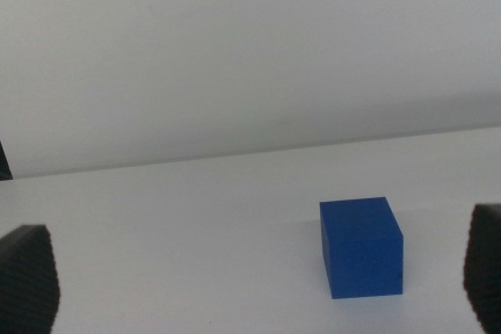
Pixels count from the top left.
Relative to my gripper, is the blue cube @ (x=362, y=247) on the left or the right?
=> Right.
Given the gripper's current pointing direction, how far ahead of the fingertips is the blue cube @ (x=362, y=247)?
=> 196 millimeters.
